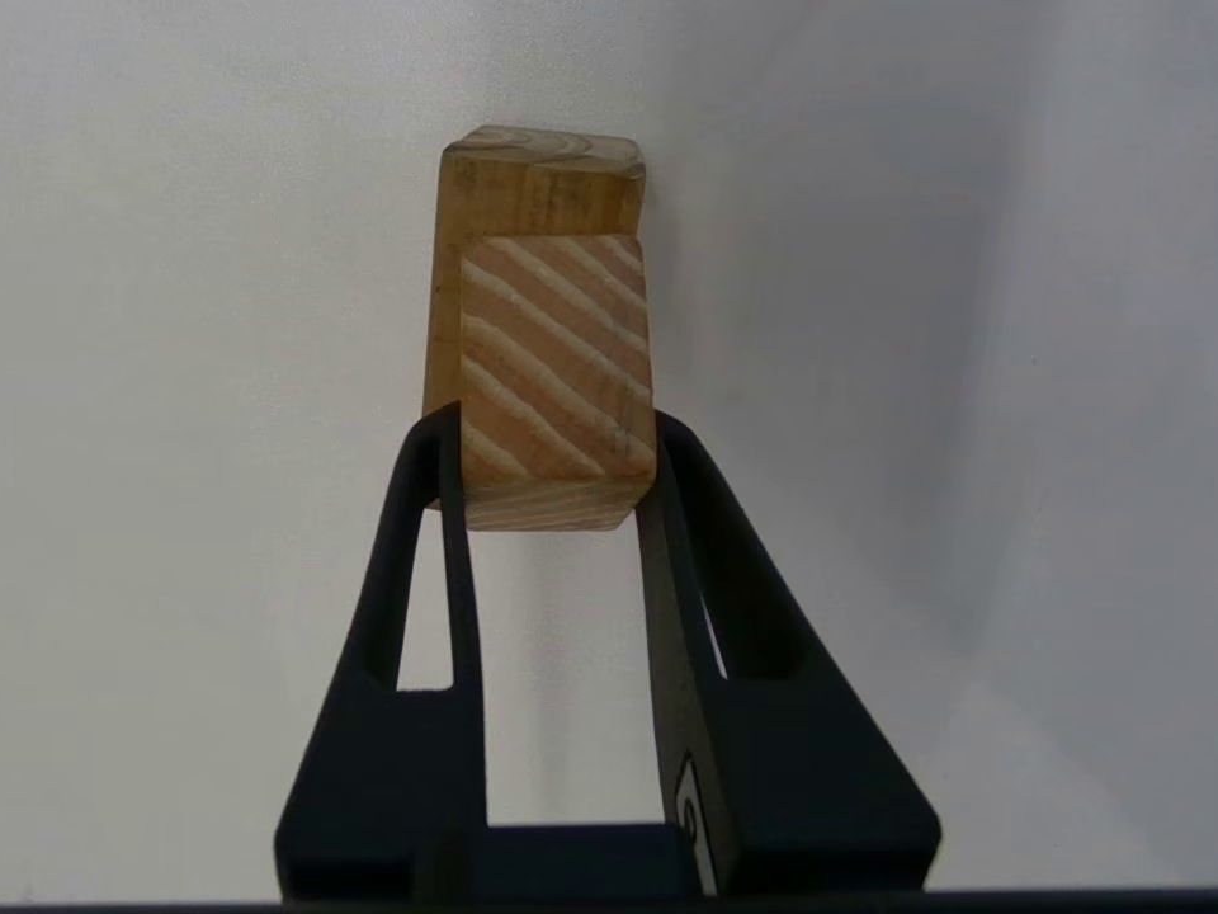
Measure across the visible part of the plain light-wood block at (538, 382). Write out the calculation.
Physical size ≈ 2.4 cm
Edges: (459, 384), (649, 381)
Apparent size = √((649 − 459)² + (384 − 381)²) = 190 px
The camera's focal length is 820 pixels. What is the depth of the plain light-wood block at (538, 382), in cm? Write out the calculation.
Depth = focal length × physical size ÷ apparent size = 820 × 2.4 ÷ 190 = 10.4 cm
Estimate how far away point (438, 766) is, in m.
0.069
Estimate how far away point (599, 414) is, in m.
0.102
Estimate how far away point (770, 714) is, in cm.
7.2
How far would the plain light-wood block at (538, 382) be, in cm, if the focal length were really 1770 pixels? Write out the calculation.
Depth = focal length × physical size ÷ apparent size = 1770 × 2.4 ÷ 190 = 22.4 cm
